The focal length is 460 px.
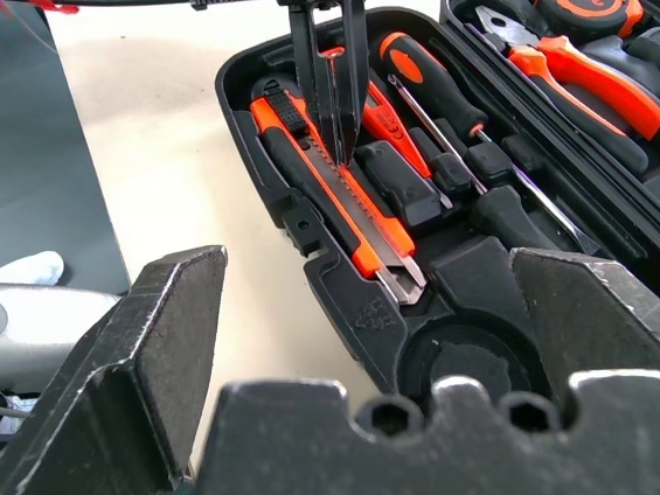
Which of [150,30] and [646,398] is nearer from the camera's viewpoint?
[646,398]

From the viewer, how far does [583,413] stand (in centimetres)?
4.8

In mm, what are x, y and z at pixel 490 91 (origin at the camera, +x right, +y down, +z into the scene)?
(87, -85, 247)

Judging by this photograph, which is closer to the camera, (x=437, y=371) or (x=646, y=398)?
(x=646, y=398)

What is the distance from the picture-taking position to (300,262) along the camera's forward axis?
20.7 cm

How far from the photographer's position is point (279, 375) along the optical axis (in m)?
0.179

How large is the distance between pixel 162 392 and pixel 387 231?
15.3cm

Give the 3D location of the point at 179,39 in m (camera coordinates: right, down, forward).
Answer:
(-0.093, -0.129, 0.284)

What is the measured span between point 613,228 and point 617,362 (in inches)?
6.54

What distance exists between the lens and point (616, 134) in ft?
0.730

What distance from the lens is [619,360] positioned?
6.6 cm

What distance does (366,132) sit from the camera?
0.804 feet

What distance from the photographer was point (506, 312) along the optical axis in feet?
0.608

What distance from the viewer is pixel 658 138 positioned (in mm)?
231

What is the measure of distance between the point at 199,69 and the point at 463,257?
0.611 feet

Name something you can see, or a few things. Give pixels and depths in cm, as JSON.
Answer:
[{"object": "knife", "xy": [354, 209], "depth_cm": 21.5}]

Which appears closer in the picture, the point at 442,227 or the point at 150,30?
the point at 442,227

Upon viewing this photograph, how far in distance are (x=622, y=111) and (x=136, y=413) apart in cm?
27.4
